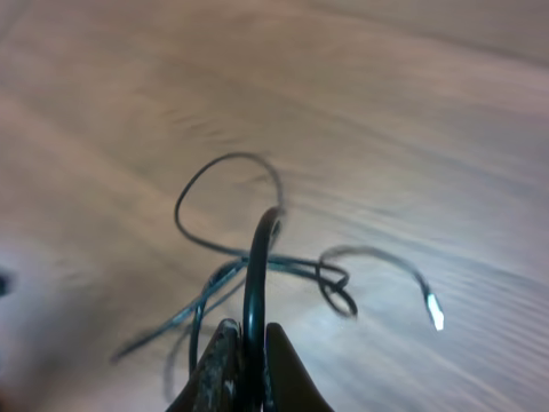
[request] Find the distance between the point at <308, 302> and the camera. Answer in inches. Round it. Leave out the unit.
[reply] 18
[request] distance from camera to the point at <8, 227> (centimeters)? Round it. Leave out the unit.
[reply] 58
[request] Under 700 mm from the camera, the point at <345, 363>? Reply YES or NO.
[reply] YES.
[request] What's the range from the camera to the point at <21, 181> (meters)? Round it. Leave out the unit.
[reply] 0.61
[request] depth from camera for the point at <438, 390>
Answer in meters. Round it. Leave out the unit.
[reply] 0.39
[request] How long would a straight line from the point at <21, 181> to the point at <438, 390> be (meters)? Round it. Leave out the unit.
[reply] 0.68
